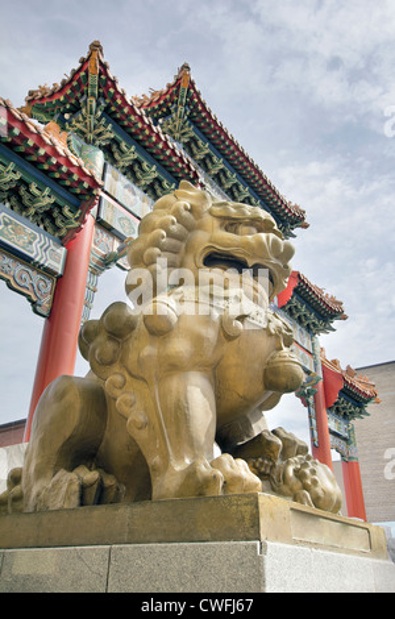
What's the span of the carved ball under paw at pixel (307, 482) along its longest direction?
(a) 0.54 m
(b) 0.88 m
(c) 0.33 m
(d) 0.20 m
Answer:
(c)
